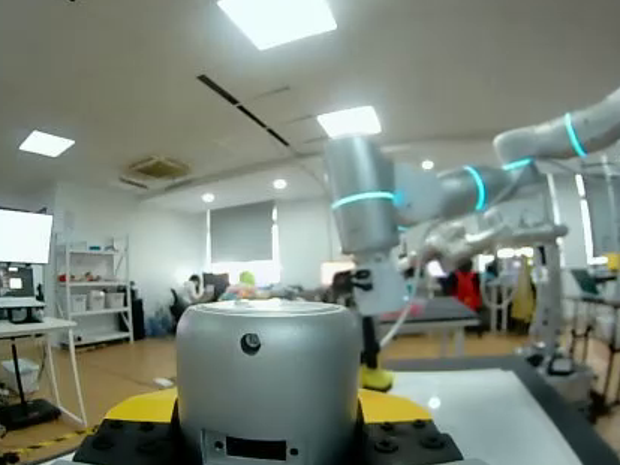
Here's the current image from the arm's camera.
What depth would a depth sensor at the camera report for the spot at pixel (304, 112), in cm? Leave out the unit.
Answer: 313
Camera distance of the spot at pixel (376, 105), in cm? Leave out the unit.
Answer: 301
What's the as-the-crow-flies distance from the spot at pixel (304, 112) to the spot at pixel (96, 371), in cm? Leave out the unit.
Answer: 351
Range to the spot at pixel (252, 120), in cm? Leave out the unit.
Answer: 317
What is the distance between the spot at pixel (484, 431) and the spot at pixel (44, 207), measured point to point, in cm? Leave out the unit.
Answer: 566
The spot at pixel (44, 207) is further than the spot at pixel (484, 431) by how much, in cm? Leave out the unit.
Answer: 343
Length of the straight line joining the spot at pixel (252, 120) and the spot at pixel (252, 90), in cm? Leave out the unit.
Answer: 55
